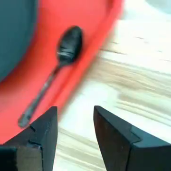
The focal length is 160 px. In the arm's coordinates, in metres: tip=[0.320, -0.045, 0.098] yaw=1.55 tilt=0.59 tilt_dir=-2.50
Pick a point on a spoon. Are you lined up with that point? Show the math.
Spoon: at (52, 75)
Spot straight below the gripper: (102, 105)
Offset right in the picture ≈ -0.072 m
Offset up in the picture ≈ 0.045 m
Picture right, in the arm's axes = (cos(yaw), sin(yaw)) = (cos(1.55), sin(1.55)) = (0.021, 1.000)
Picture up, in the arm's axes = (-sin(yaw), cos(yaw)) = (-1.000, 0.021)
Move = offset right × picture right + offset up × picture up = -0.072 × (0.021, 1.000) + 0.045 × (-1.000, 0.021) = (-0.047, -0.071) m
Goal = tip + move = (0.320, -0.045) + (-0.047, -0.071) = (0.273, -0.116) m
Distance to move = √((-0.047)² + (-0.071)²) = 0.085 m
Lined up (within 0.02 m)? 0.085 ≥ 0.02, so no
